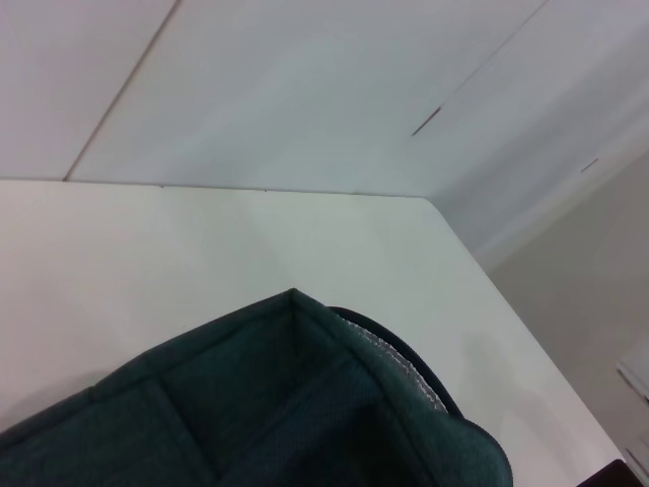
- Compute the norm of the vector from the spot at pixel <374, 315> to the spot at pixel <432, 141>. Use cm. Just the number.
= 23.3
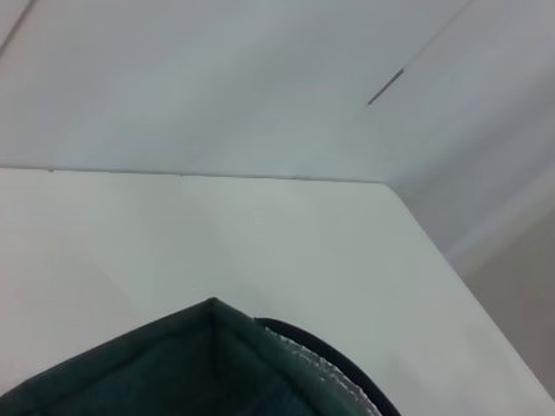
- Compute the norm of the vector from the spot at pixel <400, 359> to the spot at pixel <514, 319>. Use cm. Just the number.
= 89.4
